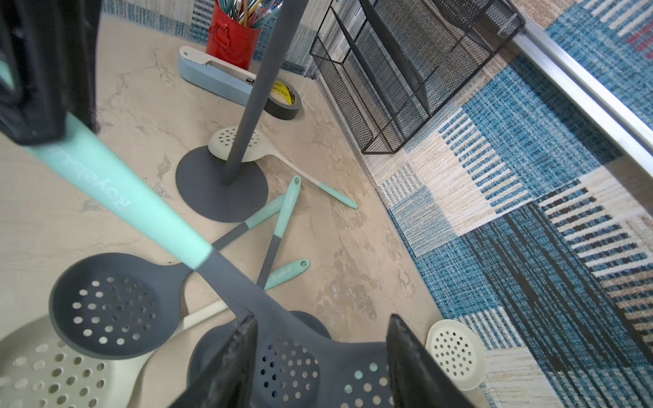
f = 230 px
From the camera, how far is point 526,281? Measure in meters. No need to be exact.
Somewhere near 0.42 meters.

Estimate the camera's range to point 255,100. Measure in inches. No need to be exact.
10 inches.

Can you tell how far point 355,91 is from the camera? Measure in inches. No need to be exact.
26 inches, roughly.

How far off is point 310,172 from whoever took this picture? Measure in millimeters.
I'd say 503 millimeters.

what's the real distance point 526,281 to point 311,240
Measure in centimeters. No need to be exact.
It comes to 40 centimeters.

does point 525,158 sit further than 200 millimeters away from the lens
yep

